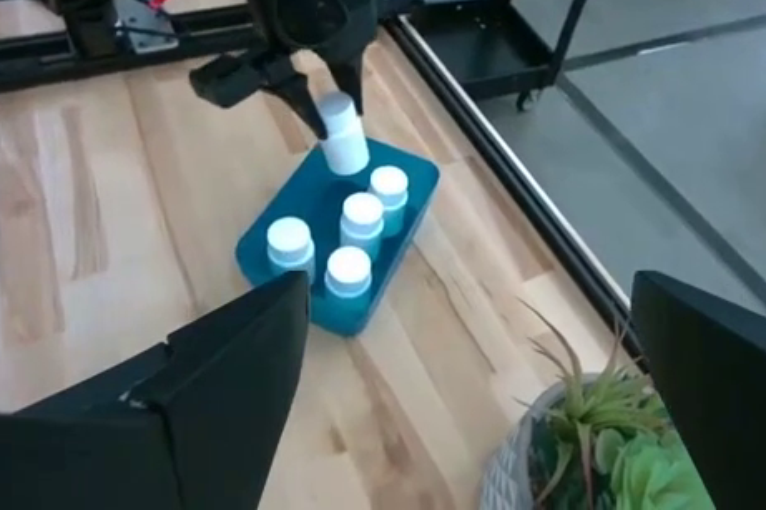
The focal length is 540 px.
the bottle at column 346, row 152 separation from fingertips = 0.396 m
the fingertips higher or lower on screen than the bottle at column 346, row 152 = lower
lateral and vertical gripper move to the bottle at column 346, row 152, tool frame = 0.090 m to the left, 0.069 m down
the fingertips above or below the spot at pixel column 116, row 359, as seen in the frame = above
